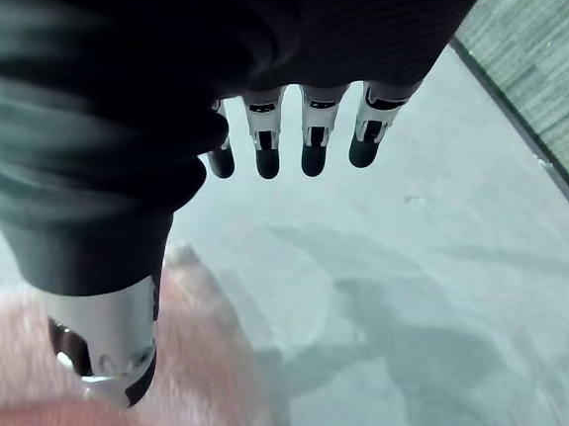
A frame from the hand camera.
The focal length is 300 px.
What's the distance from my viewpoint to point x=305, y=202? Round it. 24cm
Is point x=6, y=274 or is point x=504, y=351 the farther one from the camera? point x=504, y=351
Figure out the depth difference between point x=323, y=242 and the closer point x=205, y=298
Round it. 6cm
I want to know how far point x=539, y=303 is from the camera. Round it. 31cm
How far back from the lens is point x=7, y=320? Round it. 13cm
If you stretched a string from point x=205, y=298 straight to point x=504, y=351, how long would it be? Round it. 25cm
How far apart, point to point, are point x=323, y=242 and point x=6, y=274? Round it. 19cm
